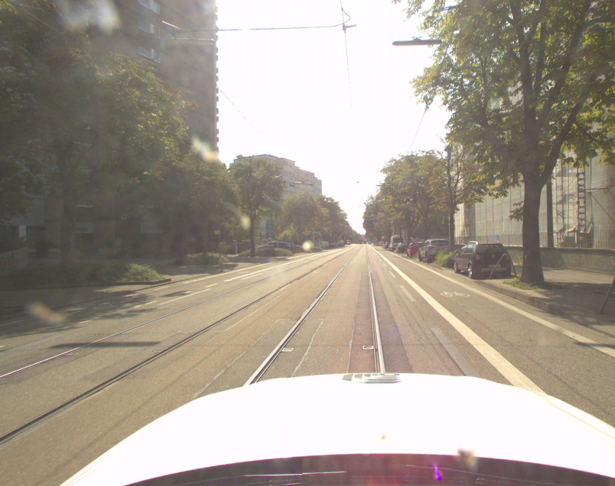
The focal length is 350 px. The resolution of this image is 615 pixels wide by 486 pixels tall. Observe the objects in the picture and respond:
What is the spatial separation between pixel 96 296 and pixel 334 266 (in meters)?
12.1

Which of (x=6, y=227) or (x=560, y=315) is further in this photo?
(x=6, y=227)

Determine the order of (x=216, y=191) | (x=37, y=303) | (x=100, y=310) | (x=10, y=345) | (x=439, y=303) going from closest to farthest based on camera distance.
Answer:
(x=10, y=345) < (x=439, y=303) < (x=100, y=310) < (x=37, y=303) < (x=216, y=191)

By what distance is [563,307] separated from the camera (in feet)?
22.0

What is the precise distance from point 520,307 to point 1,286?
1733cm

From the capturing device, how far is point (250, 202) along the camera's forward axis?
37.9 m

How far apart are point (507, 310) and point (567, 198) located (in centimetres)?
1927

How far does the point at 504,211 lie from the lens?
38.4m

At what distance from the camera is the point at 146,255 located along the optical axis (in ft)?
129

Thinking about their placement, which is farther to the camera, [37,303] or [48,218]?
[48,218]

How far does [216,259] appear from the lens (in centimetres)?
2736

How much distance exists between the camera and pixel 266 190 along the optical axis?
122 ft

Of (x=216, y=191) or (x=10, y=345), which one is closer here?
(x=10, y=345)

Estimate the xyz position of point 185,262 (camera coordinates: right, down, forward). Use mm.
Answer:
(-8258, 1319, 26783)

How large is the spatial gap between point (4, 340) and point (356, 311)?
6.17 metres

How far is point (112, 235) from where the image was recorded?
3977 centimetres

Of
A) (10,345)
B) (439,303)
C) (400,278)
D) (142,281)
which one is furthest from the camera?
(142,281)

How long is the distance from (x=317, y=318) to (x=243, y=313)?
179cm

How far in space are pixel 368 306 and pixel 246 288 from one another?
17.4ft

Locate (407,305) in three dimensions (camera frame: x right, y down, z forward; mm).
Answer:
(2381, 1439, 7997)

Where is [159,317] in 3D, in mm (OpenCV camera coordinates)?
(-2943, 1522, 7925)

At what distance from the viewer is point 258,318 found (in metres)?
7.39

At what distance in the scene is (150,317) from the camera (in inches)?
322
